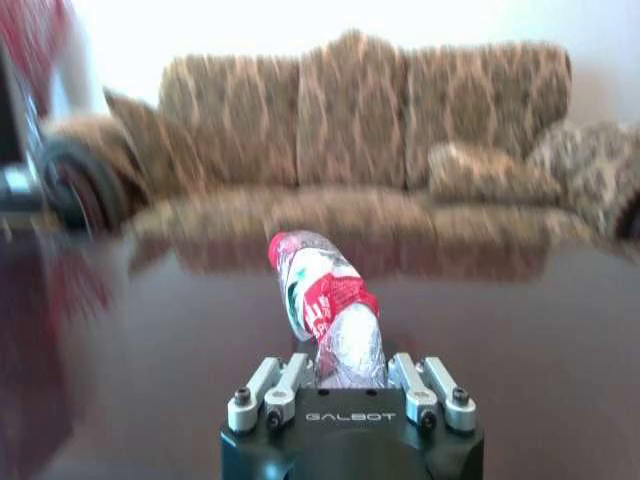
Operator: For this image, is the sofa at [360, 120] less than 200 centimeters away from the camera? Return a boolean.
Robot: True
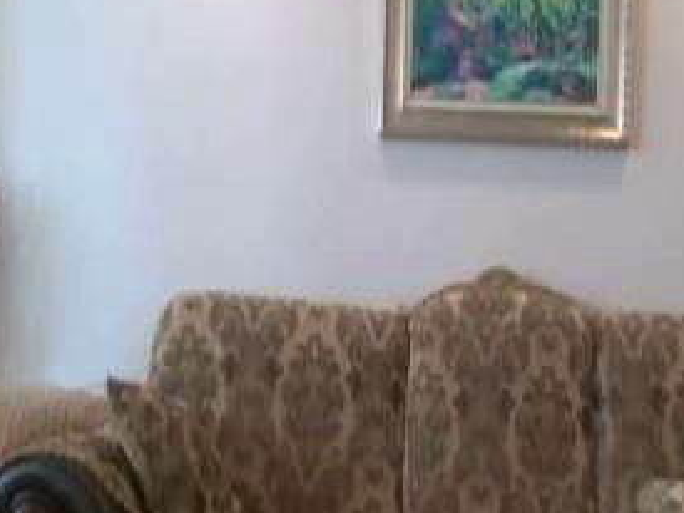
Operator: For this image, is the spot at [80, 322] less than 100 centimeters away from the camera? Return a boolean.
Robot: False
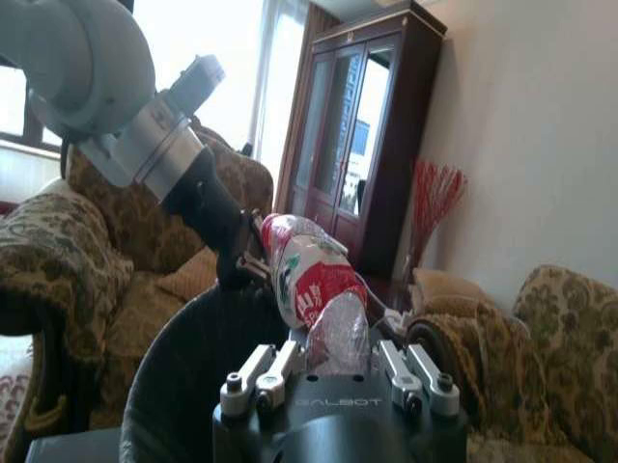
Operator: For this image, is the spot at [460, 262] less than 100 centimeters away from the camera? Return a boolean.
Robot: False
